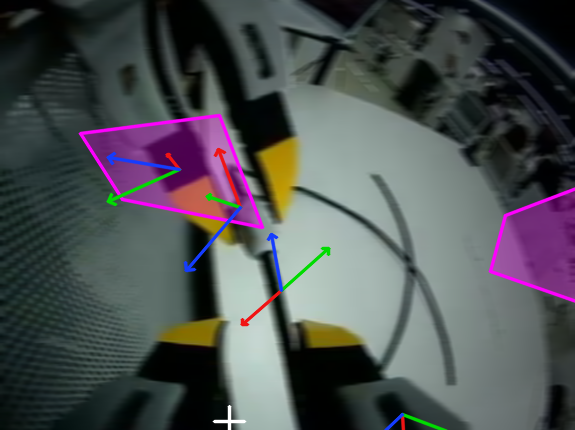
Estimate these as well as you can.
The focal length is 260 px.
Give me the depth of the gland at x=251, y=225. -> 5 inches
